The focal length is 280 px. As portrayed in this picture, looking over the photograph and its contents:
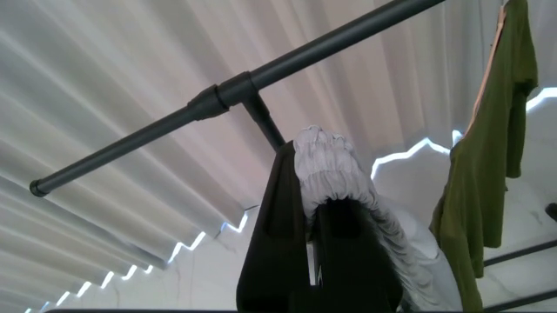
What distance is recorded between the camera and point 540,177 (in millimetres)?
1146

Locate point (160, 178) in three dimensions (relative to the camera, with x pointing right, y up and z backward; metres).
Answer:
(-0.555, -0.102, -1.354)

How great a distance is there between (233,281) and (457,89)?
1.40 m

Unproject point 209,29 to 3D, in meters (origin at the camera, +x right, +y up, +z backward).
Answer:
(-0.223, 0.424, -0.934)

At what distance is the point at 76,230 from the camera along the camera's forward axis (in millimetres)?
1423

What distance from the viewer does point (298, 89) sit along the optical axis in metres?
1.17

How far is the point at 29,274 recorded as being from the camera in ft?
5.41

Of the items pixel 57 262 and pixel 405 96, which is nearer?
pixel 405 96

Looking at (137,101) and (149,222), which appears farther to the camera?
(149,222)

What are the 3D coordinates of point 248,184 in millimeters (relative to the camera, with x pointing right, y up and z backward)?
(-154, -150, -1563)

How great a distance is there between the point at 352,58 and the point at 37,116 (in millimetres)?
1211

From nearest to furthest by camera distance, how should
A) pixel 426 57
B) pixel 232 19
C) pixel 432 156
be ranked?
pixel 232 19, pixel 426 57, pixel 432 156

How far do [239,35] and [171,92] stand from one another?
13.56 inches

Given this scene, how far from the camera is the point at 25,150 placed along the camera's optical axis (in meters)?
1.12

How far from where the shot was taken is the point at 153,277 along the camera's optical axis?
67.38 inches

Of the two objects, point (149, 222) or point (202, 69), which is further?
point (149, 222)

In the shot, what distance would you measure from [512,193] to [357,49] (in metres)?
0.87

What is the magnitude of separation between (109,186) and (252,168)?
0.68 meters

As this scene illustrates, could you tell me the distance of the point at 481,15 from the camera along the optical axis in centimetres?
100.1

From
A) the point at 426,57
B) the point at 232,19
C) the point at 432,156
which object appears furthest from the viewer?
the point at 432,156

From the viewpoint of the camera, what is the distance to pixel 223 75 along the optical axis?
107.0cm

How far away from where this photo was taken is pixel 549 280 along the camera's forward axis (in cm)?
95.4

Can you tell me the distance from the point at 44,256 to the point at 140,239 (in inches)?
21.02
